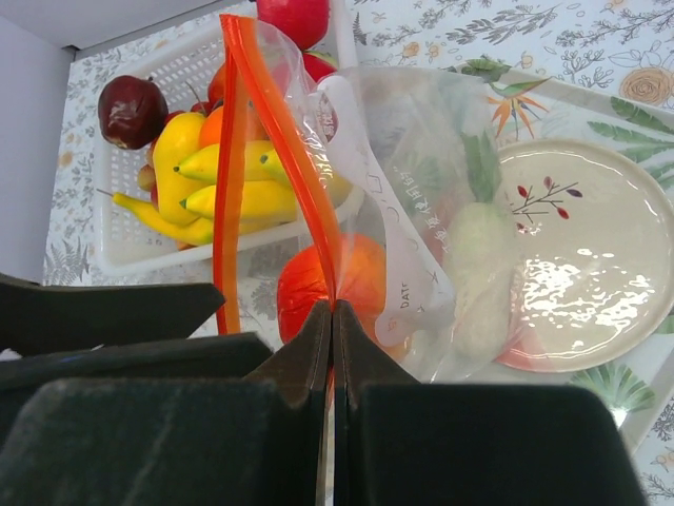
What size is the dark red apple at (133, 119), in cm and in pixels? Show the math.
True size ≈ 8.4 cm
Opposite edges: (133, 76), (133, 149)
Apparent size = 149 - 76 = 73 px
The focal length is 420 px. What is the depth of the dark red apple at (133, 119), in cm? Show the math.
Depth = focal length * true size / apparent size = 420 * 8.4 / 73 = 48.3 cm
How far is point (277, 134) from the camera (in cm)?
12.8
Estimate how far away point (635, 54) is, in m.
0.37
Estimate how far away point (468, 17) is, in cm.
44.5
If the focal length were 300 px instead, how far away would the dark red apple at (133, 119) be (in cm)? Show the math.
Depth = focal length * true size / apparent size = 300 * 8.4 / 73 = 34.5 cm
